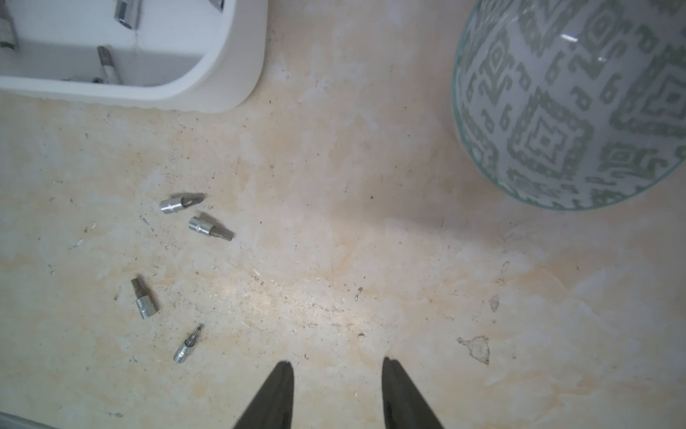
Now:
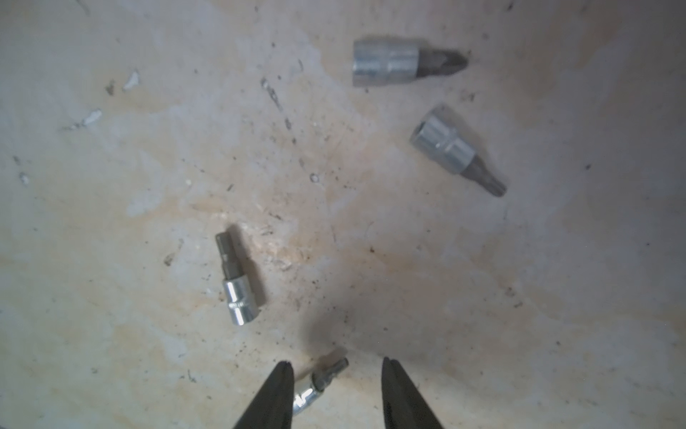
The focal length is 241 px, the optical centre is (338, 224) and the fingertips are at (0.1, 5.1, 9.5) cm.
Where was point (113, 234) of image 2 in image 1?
[91, 291]
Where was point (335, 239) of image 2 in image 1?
[181, 271]
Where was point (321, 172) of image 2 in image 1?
[169, 245]
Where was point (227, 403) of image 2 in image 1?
[154, 371]
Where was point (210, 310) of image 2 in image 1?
[137, 318]
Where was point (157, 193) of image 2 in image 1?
[107, 267]
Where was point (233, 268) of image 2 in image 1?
[139, 293]
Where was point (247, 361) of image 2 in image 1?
[159, 342]
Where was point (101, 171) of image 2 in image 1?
[84, 263]
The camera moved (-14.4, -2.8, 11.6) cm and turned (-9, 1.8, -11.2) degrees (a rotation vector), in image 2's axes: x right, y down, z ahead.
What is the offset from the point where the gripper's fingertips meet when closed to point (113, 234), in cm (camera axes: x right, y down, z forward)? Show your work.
Match in image 1: (91, 291)
Lens distortion: small
Without the rotation = (91, 291) rotated by (9, -1.8, 11.2) degrees = (74, 203)
Shift in x = 74 - 113 = -39 px
Pixels from centre = 74 - 338 = -264 px
Depth = (focal length · move right - pixels from centre · move ahead) / shift = (241 · (-14.4) - (-264) · 11.6) / (-39) = (-3470.4 - (-3062.4)) / (-39) = -408 / (-39) = 10.5 cm
Right of the camera = (x - centre x) · depth / focal length = (113 - 338) · 10.5 / 241 = -9.8 cm
Down from the camera = (y - centre y) · depth / focal length = (234 - 224) · 10.5 / 241 = 0.4 cm
Offset = (right, down, depth) - fingertips = (-9.8, 0.4, 10.5) - (0.1, 5.1, 9.5) = (-9.9, -4.7, 1.0) cm
Between the fingers? no
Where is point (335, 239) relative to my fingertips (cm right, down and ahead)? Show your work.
Match in image 1: (181, 271)
Lens distortion: small
Without the rotation = (181, 271) rotated by (9, -1.8, 11.2) degrees = (169, 201)
Shift in x = 169 - 335 = -166 px
Pixels from centre = 169 - 338 = -169 px
Depth = (focal length · move right - pixels from centre · move ahead) / shift = (241 · (-14.4) - (-169) · 11.6) / (-166) = (-3470.4 - (-1960.4)) / (-166) = -1510 / (-166) = 9.1 cm
Right of the camera = (x - centre x) · depth / focal length = (335 - 338) · 9.1 / 241 = -0.1 cm
Down from the camera = (y - centre y) · depth / focal length = (239 - 224) · 9.1 / 241 = 0.6 cm
Offset = (right, down, depth) - fingertips = (-0.1, 0.6, 9.1) - (0.1, 5.1, 9.5) = (-0.2, -4.5, -0.4) cm
Between the fingers? no
